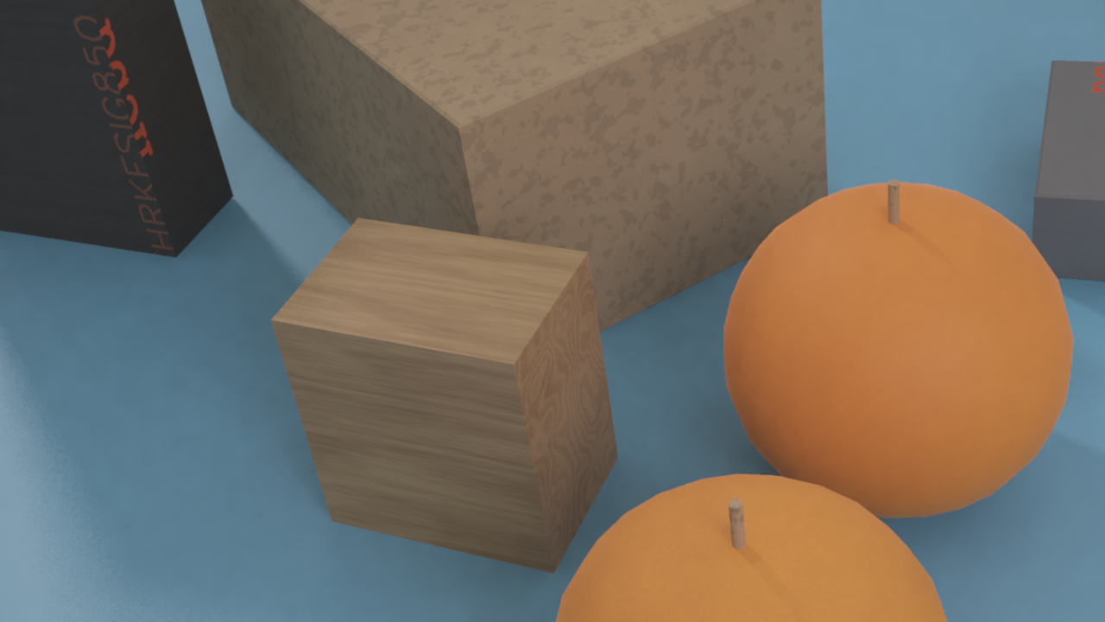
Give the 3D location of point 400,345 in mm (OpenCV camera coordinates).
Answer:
(-34, 8, 359)

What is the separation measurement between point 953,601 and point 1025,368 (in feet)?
0.189

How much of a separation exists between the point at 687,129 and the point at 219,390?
0.496ft

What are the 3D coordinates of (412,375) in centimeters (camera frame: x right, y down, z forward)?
(-3.2, 1.4, 36.4)

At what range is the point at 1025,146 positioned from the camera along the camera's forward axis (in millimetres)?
503

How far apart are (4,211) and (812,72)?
0.883 feet

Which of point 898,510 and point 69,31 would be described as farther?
point 69,31

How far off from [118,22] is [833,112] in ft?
0.749

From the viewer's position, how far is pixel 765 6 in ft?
1.418

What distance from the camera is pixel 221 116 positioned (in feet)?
1.924

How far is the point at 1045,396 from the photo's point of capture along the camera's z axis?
352 mm

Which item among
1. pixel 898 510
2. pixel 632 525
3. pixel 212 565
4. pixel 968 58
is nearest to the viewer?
pixel 632 525

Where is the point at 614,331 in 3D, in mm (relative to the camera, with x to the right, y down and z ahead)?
(17, 6, 458)

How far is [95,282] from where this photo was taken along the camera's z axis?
512 mm

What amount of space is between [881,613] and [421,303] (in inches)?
5.29

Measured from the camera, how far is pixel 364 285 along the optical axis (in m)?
0.378

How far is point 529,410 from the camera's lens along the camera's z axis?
360mm

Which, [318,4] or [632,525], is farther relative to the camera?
[318,4]

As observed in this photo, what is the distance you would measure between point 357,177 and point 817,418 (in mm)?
192

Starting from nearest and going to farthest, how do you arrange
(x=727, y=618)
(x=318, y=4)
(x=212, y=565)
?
(x=727, y=618)
(x=212, y=565)
(x=318, y=4)

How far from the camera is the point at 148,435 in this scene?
449 mm

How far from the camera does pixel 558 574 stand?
387 millimetres

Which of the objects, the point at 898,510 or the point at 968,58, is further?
the point at 968,58
